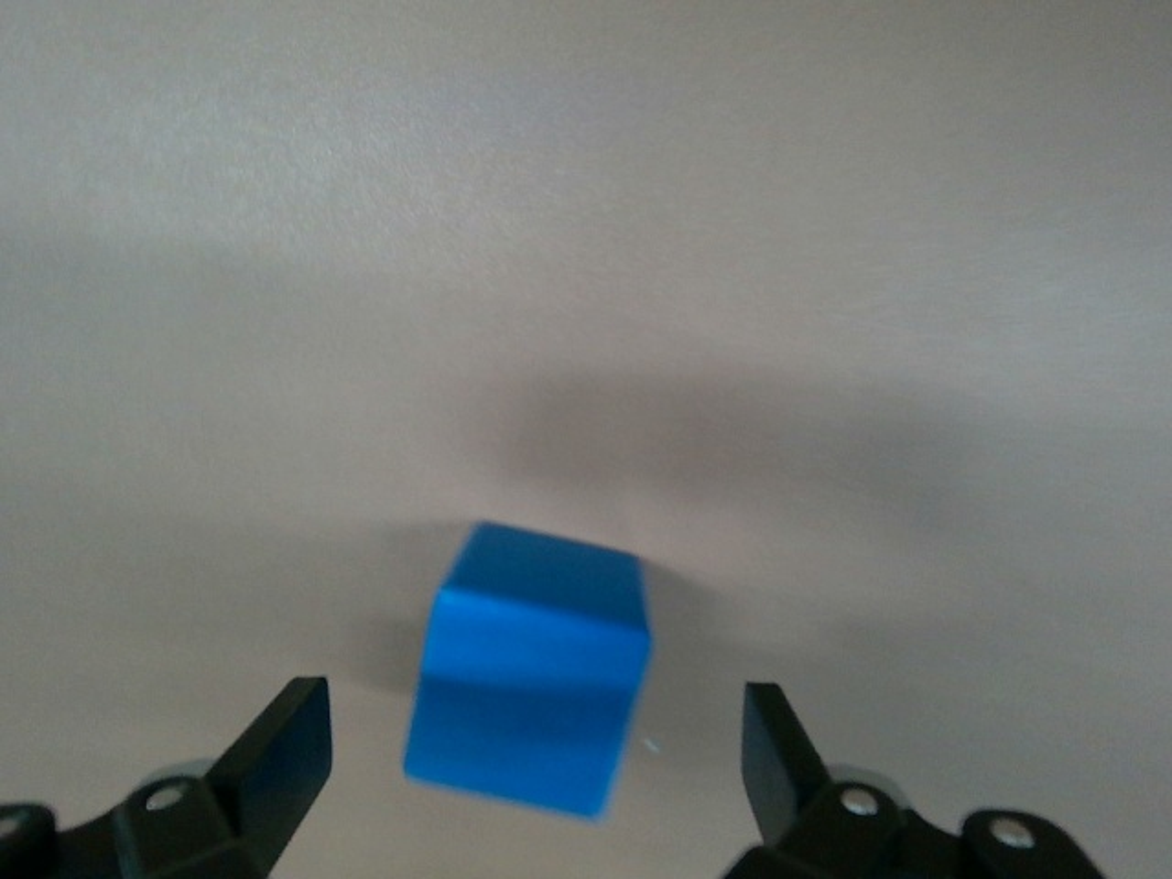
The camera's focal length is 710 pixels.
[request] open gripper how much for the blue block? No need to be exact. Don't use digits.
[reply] fifty millimetres
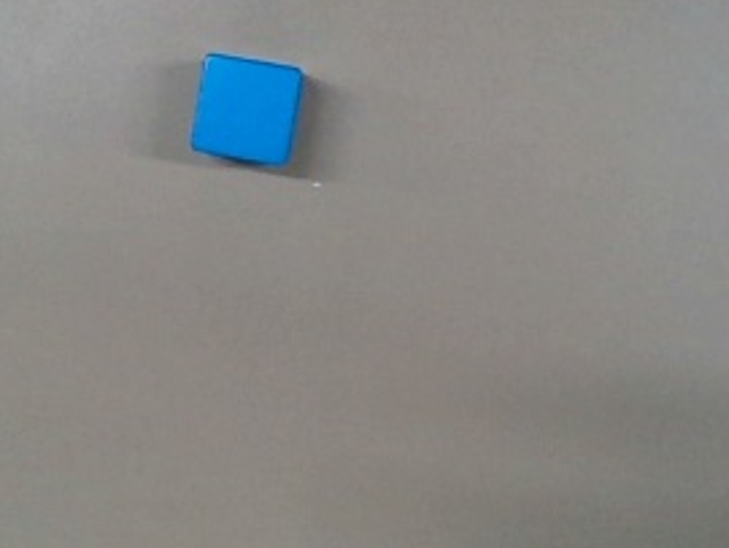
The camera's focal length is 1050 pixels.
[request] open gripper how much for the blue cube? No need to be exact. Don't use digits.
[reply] fifty-four millimetres
